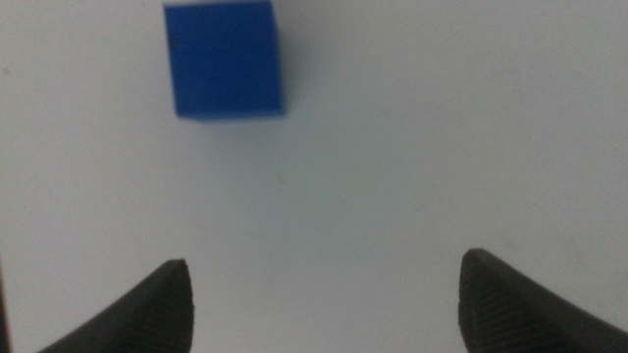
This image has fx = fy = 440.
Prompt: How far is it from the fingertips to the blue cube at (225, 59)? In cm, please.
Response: 12.8

